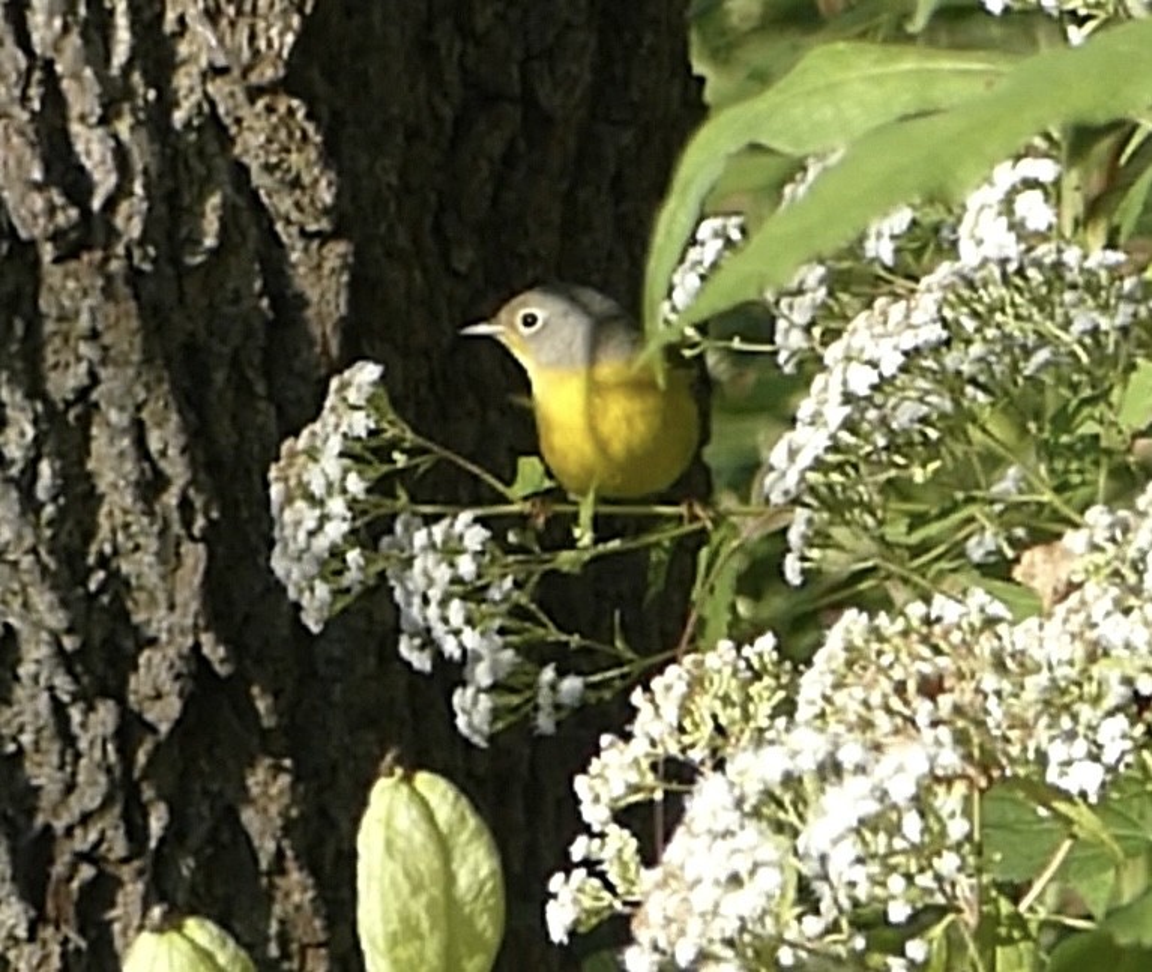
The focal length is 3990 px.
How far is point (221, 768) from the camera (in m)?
1.431
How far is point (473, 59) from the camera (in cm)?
144.7
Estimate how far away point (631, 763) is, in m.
0.966
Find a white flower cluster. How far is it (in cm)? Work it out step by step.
Pixel: (322, 496)
Edges: (301, 619), (355, 364)
Size in the image = sqrt((355 - 301)^2 + (619 - 364)^2) = 261 px
Actual size ≈ 7.4 cm
Distance from the camera = focal length * actual size / size in the image = 3990 * 7.4 / 261 = 113.1 cm
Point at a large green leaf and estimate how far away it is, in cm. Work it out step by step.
Pixel: (813, 122)
Edges: (654, 230), (1008, 56)
Size in the image = sqrt((1008 - 654)^2 + (230 - 56)^2) = 394 px
Actual size ≈ 8.7 cm
Distance from the camera = focal length * actual size / size in the image = 3990 * 8.7 / 394 = 88.1 cm
